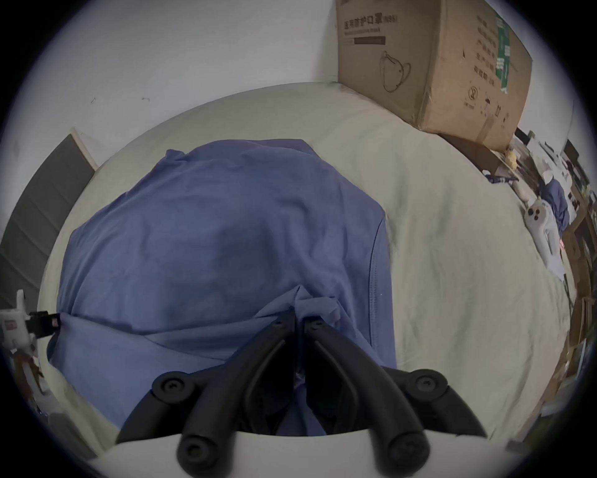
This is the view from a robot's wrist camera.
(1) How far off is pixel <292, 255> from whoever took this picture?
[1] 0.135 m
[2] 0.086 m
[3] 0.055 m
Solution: 1
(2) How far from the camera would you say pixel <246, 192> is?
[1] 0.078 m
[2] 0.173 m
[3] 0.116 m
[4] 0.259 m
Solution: 2
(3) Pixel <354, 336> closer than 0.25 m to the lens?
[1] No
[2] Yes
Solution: 2
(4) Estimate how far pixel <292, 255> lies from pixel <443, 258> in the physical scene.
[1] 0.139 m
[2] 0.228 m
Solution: 1
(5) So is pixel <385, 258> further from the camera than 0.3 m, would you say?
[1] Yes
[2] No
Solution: 2
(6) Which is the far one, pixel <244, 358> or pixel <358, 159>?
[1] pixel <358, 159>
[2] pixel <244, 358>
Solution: 1
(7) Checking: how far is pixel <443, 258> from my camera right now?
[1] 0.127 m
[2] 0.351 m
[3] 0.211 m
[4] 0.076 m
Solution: 1
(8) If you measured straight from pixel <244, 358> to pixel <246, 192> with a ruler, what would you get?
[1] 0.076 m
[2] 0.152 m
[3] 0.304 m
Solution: 2
